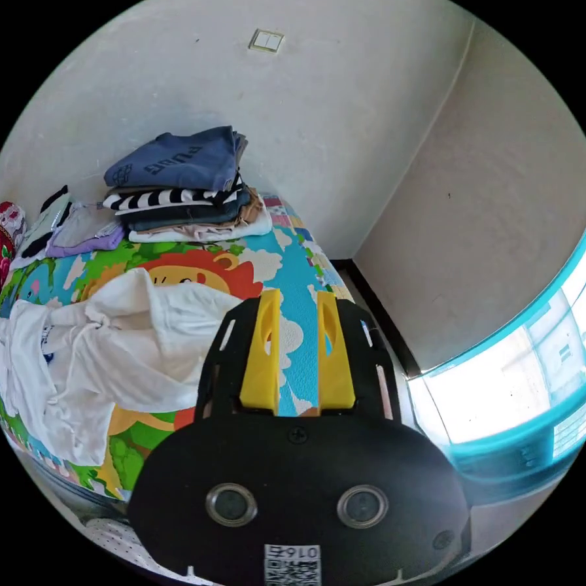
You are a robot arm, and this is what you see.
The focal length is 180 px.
(1) Tell me how far into the scene the surface at (428, 180) sits, measured from the camera. (Unit: cm) Number only.
Solution: 88.8
(2) From the camera, how far is the surface at (250, 193)? (Unit: cm) Number only.
Solution: 58.9
(3) closer to camera: the surface at (332, 193) or the surface at (337, 310)?
Solution: surface at (337, 310)
